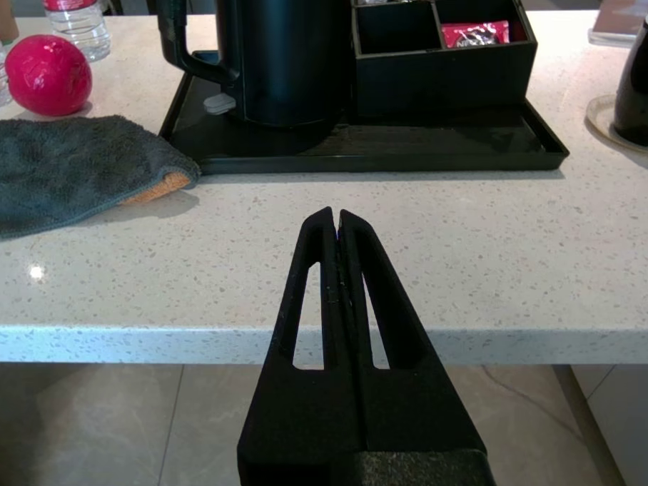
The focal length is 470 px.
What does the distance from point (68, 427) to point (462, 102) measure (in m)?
1.22

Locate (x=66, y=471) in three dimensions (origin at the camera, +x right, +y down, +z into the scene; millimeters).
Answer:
(-626, 556, 1074)

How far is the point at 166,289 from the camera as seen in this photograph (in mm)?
316

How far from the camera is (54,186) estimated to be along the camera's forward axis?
359 mm

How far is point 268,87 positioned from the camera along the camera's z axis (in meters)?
0.44

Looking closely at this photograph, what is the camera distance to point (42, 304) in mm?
304

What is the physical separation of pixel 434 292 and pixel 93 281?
9.41 inches

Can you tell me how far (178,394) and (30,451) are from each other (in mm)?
382

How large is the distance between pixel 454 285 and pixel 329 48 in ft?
0.82

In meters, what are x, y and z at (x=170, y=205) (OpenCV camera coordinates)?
(-0.129, -0.031, 0.381)

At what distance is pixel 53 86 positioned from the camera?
44.3 cm

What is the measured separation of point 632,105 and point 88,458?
126.8 centimetres

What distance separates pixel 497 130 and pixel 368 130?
12.5cm

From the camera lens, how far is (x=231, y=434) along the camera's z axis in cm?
113.8

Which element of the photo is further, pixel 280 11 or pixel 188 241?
pixel 280 11

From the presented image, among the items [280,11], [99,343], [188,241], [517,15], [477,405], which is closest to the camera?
[99,343]

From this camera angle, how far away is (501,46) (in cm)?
43.8

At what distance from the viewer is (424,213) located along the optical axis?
379mm

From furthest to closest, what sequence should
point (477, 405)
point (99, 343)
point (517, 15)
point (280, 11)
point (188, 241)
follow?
point (477, 405)
point (517, 15)
point (280, 11)
point (188, 241)
point (99, 343)

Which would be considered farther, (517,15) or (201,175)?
(517,15)

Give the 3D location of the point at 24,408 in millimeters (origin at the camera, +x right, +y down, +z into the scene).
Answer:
(-802, 443, 1178)

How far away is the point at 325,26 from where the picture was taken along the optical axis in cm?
41.5
